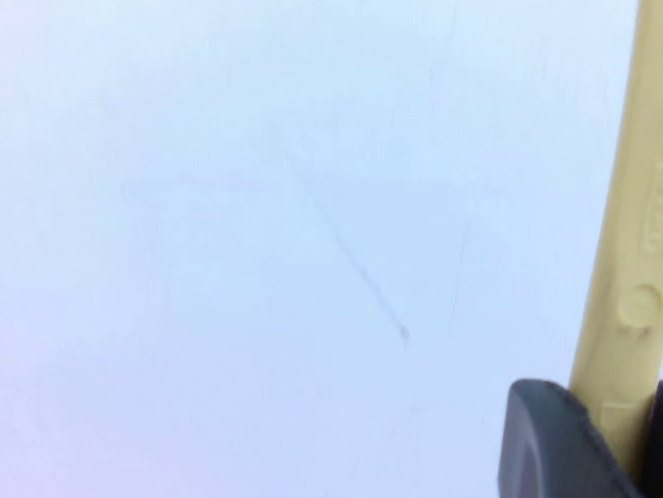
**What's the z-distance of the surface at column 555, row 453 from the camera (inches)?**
approx. 3.5 inches

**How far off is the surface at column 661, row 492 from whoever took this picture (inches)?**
approx. 4.3 inches

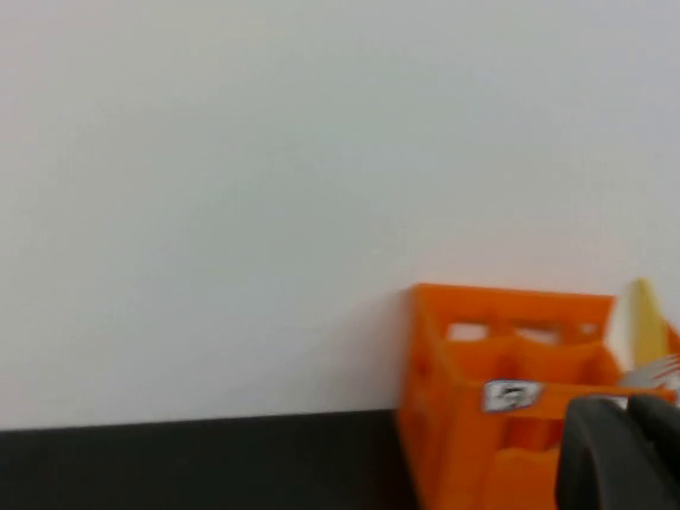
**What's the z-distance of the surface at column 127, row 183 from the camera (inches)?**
approx. 19.4 inches

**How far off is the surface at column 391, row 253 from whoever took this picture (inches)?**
approx. 22.0 inches

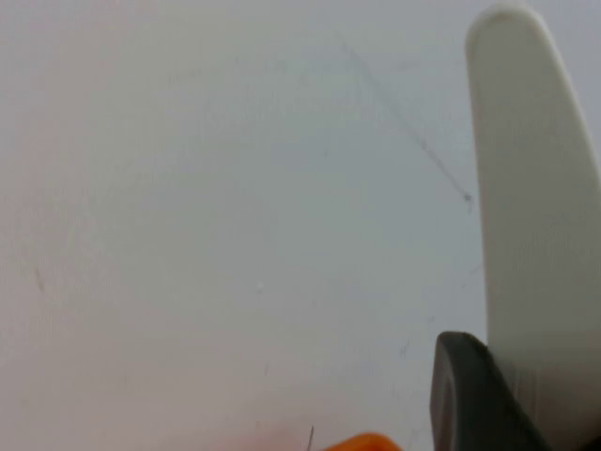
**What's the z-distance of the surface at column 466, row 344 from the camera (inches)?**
approx. 4.1 inches

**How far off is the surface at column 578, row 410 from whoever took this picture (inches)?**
approx. 4.1 inches

